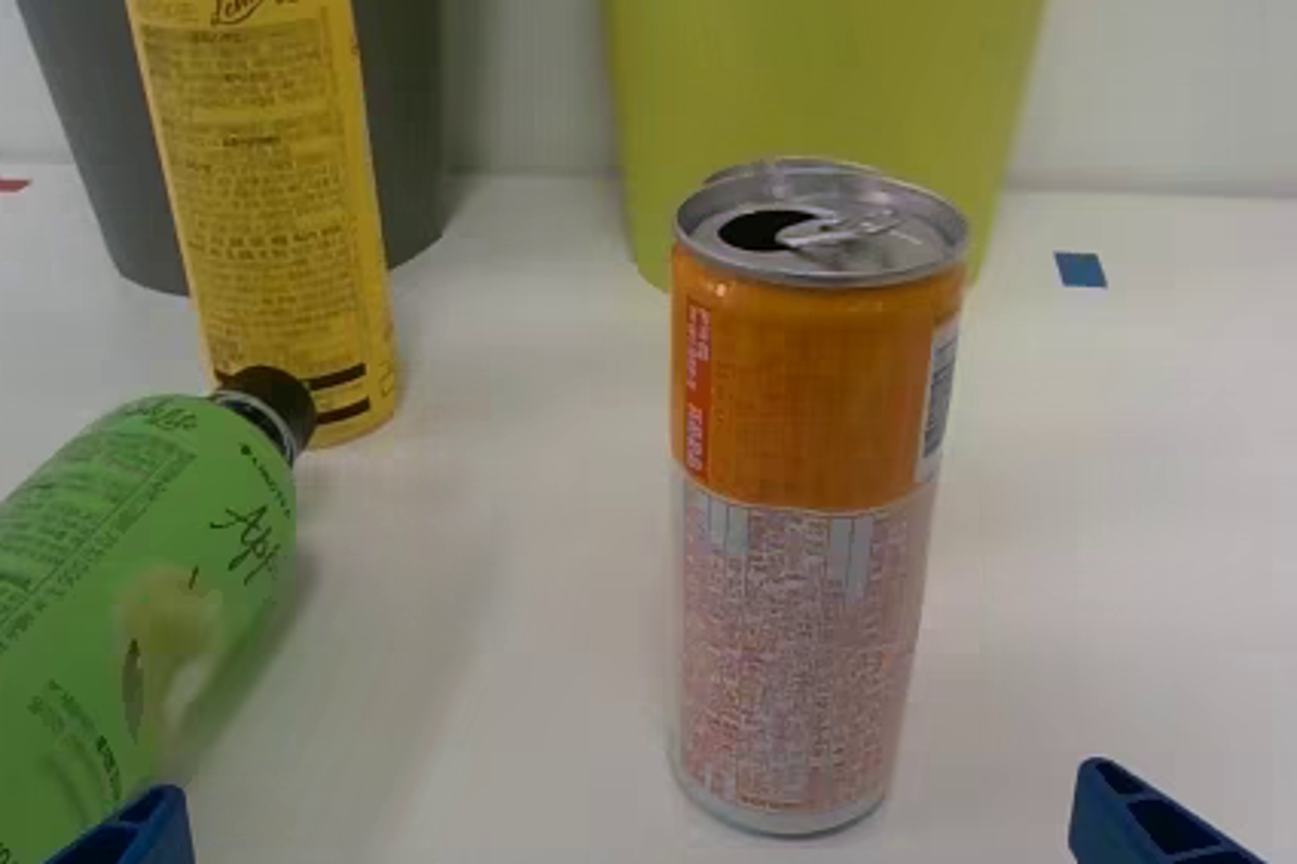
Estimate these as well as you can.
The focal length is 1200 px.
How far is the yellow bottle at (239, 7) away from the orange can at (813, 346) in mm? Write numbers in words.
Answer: two hundred seventeen millimetres
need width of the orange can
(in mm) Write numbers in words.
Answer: forty-seven millimetres
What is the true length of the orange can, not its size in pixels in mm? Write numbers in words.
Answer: one hundred forty-two millimetres
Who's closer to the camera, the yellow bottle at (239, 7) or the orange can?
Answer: the orange can
